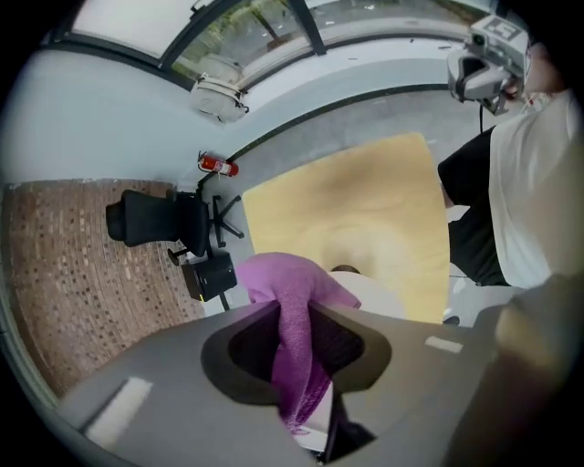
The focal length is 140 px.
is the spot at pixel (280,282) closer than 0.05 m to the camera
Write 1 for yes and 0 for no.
0
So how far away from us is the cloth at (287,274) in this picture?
0.106 m
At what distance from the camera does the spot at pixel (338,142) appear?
0.976 m
